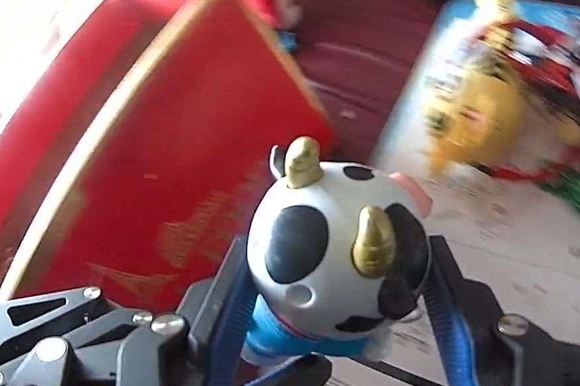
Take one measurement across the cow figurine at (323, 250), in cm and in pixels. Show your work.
True size: about 4.6 cm
Edges: (247, 249), (429, 253)
Size in the image = sqrt((429 - 247)^2 + (253 - 249)^2) = 182 px
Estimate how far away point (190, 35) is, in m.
0.29
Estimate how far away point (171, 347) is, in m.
0.07
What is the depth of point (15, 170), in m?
0.38
